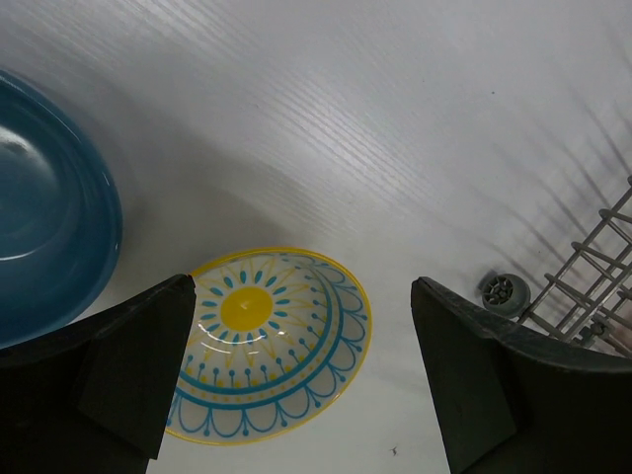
> Range to the flower-pattern bowl @ (268, 346)?
Approx. 244 millimetres
> Find the distance between the small grey wheel @ (506, 292) and the camera.
Approx. 290 millimetres
> Report the depth value at the blue bowl @ (44, 257).
Approx. 180 millimetres
> Guess how far the surface at (486, 210) is from the lens.
Approx. 278 millimetres
> Tell me how far into the scene the surface at (564, 150) sits, measured from the camera.
Approx. 280 millimetres
> How far off is the surface at (536, 53) from whoever took this picture?
Approx. 238 millimetres
> Relative to the camera, is the surface at (193, 191) nearer than the surface at (282, 455)?
Yes
> In this photo, does the surface at (521, 88) lie less than 300 millimetres from the point the shot was taken from?
Yes
